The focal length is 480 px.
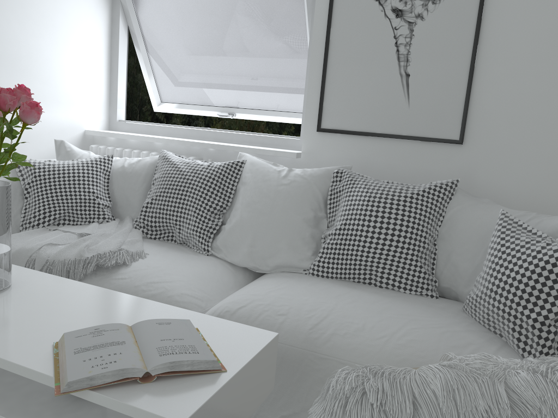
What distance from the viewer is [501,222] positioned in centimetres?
164

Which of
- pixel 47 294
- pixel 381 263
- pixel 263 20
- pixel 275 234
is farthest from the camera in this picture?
pixel 263 20

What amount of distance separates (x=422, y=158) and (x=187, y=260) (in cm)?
122

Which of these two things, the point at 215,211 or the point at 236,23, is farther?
the point at 236,23

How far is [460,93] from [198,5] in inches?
64.6

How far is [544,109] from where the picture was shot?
6.97ft

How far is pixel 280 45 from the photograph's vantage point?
287 cm

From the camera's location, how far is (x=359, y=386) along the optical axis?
0.77 meters

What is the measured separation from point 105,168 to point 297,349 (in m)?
1.46

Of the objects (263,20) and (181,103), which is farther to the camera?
(181,103)

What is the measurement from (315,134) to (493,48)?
92cm

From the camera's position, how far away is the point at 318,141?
2537 mm

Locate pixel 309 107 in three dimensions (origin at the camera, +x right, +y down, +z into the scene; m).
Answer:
(0.16, -0.53, 2.53)

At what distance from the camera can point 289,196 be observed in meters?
2.11

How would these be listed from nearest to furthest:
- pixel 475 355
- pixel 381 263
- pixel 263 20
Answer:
pixel 475 355 < pixel 381 263 < pixel 263 20

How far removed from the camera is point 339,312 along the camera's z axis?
5.31 feet

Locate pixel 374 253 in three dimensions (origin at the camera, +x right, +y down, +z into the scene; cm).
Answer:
(37, 17, 186)

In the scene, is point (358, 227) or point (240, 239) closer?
point (358, 227)

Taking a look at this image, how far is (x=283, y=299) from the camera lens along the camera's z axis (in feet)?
5.58

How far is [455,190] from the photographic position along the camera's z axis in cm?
195

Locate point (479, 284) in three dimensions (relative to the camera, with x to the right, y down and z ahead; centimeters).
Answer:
(67, 26, 163)

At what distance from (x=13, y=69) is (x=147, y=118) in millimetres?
5778

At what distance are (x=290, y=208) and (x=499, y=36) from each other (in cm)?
121
